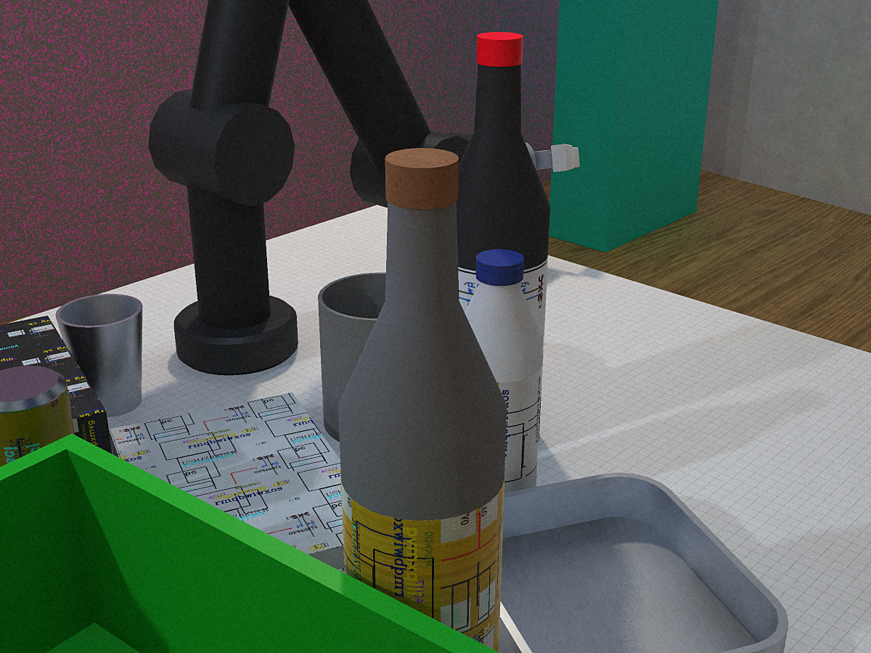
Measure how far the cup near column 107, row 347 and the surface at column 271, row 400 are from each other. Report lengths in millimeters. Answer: It comes to 131 mm.
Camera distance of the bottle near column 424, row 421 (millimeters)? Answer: Somewhere near 455 mm.
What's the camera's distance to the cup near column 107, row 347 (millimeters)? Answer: The depth is 826 mm.
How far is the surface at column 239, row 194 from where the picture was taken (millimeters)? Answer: It's 864 mm away.
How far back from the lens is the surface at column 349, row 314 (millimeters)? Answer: The depth is 854 mm.
